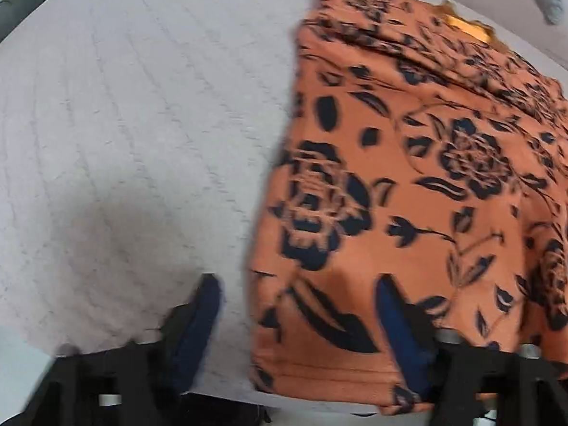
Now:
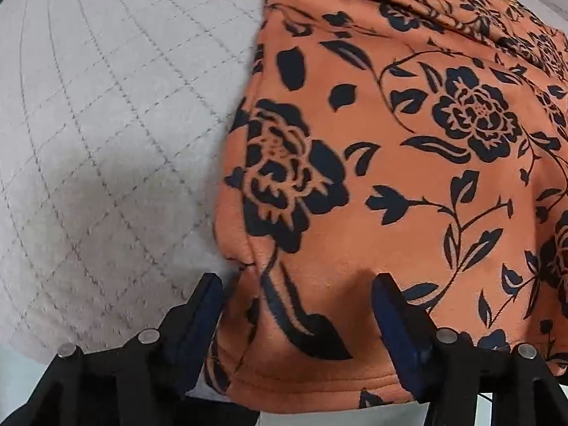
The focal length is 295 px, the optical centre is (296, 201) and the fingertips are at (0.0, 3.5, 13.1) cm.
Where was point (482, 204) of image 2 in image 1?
[478, 234]
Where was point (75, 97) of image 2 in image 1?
[124, 114]
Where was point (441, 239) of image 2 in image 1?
[444, 262]
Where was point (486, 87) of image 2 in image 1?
[483, 135]
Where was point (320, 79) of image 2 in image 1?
[350, 123]
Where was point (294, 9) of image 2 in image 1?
[325, 60]
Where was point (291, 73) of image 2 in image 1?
[326, 117]
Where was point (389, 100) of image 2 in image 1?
[404, 145]
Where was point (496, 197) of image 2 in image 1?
[490, 228]
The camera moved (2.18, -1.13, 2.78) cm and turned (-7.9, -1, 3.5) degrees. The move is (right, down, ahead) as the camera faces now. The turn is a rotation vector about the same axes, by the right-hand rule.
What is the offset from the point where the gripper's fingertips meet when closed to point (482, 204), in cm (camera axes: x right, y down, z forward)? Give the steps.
Match in image 1: (478, 234)
Lens distortion: too large to triangulate
Depth by eye ≈ 14.7 cm
Right of the camera ≈ 10.8 cm
Down from the camera ≈ 0.2 cm
Offset = (right, down, depth) − fingertips = (10.8, 0.2, 14.7) − (0.0, 3.5, 13.1) = (10.8, -3.3, 1.6) cm
Would closing now pinch that exact spot? no
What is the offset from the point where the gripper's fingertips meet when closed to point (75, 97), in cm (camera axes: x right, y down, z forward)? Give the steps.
Match in image 1: (124, 114)
Lens distortion: too large to triangulate
Depth by eye ≈ 15.1 cm
Right of the camera ≈ -15.2 cm
Down from the camera ≈ -7.1 cm
Offset = (right, down, depth) − fingertips = (-15.2, -7.1, 15.1) − (0.0, 3.5, 13.1) = (-15.2, -10.6, 2.0) cm
Would closing now pinch that exact spot? no
